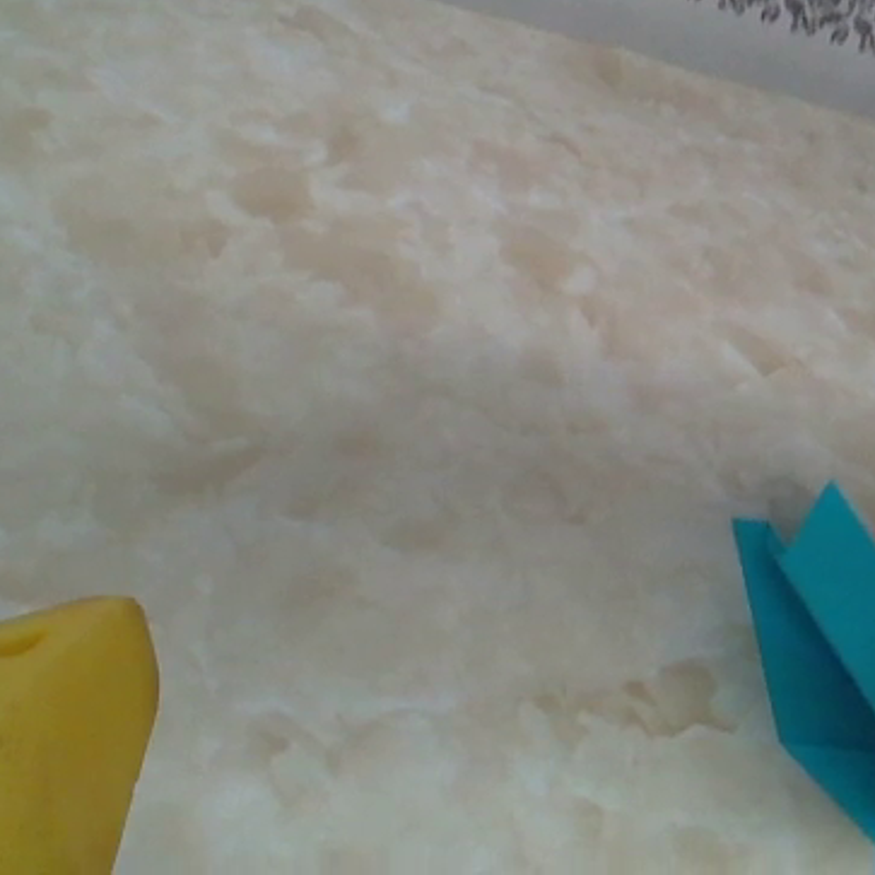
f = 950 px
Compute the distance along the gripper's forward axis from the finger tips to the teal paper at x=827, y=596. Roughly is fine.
21 centimeters
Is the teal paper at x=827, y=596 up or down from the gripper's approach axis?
down
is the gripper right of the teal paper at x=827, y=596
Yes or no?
no
